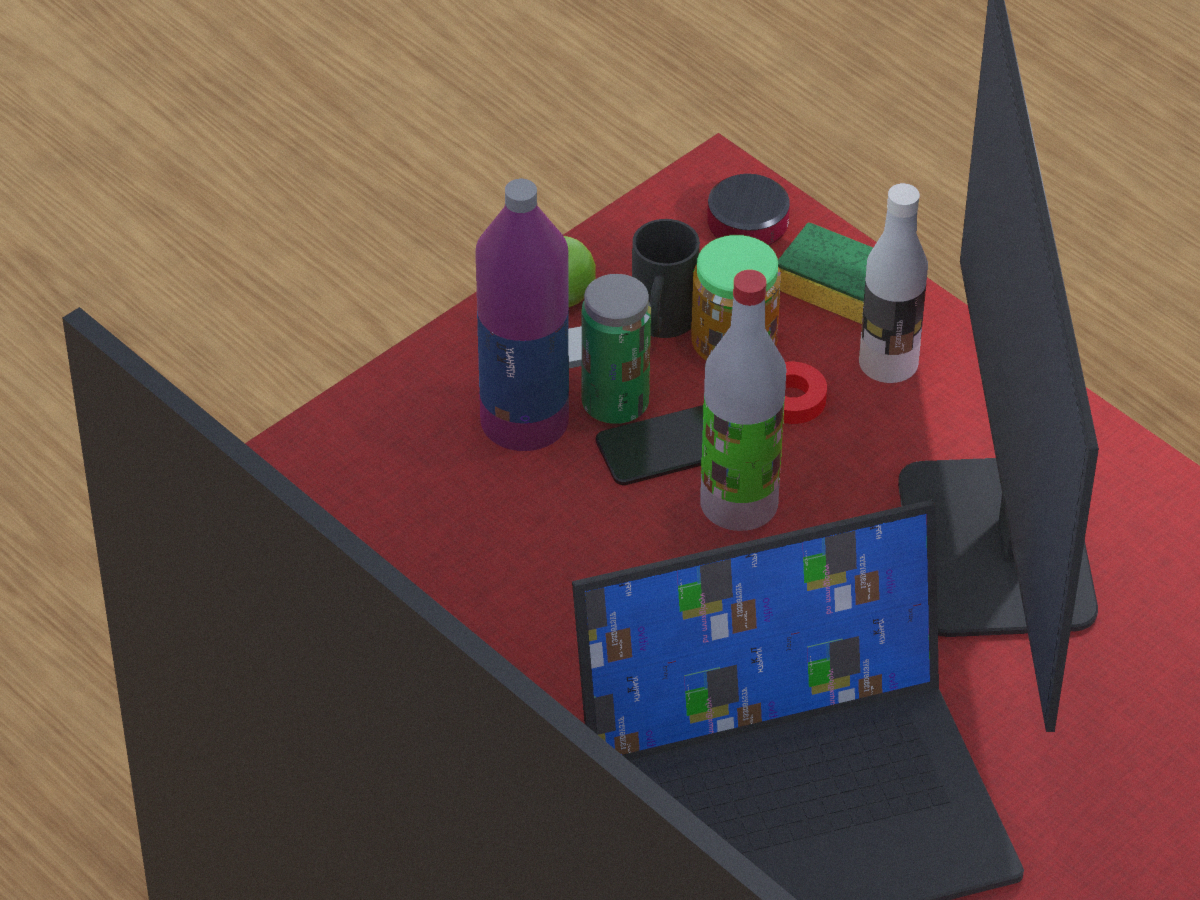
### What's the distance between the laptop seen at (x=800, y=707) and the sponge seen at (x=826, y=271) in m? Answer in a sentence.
The distance separating the laptop seen at (x=800, y=707) and the sponge seen at (x=826, y=271) is roughly 0.56 m.

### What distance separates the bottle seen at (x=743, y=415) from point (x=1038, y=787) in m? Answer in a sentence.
Taking depth into account, the bottle seen at (x=743, y=415) and point (x=1038, y=787) are 0.44 m apart.

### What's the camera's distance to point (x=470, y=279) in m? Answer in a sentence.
The estimated depth of point (x=470, y=279) from the camera is 4.98 m.

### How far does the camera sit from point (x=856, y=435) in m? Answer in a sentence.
Looking through the camera, point (x=856, y=435) is about 3.57 m away.

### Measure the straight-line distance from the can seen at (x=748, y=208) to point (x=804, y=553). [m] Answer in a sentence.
In the real scene, the can seen at (x=748, y=208) and point (x=804, y=553) are separated by 0.63 m, point to point.

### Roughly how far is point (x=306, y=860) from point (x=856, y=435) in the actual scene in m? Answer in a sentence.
A straight line from point (x=306, y=860) to point (x=856, y=435) would be 0.68 m long.

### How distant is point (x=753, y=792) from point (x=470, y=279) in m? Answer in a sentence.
A string stretched from point (x=470, y=279) to point (x=753, y=792) would measure 1.84 m.

